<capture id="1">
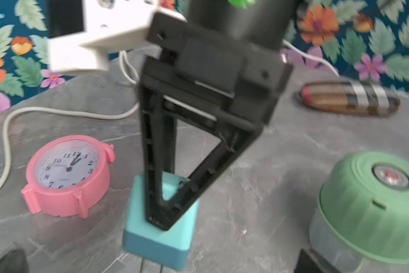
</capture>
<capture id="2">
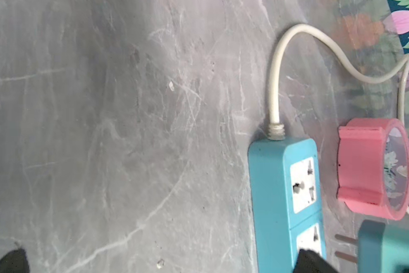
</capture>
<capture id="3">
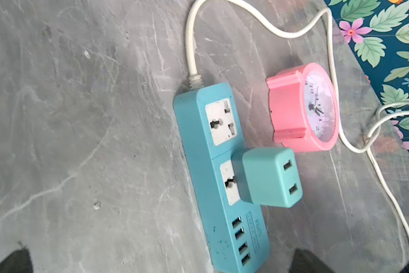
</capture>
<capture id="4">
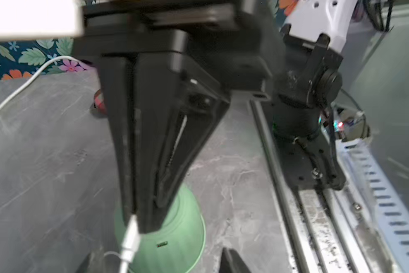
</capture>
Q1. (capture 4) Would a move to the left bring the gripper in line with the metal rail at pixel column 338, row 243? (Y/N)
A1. N

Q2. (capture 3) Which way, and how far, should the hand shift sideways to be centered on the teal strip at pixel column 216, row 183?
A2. It's 0.042 m to the right.

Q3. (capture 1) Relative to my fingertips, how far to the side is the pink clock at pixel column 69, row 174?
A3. Maybe 0.127 m to the left.

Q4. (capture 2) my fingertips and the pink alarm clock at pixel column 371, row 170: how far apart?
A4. Distance is 0.283 m.

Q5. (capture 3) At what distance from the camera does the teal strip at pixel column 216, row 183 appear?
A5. It's roughly 0.234 m from the lens.

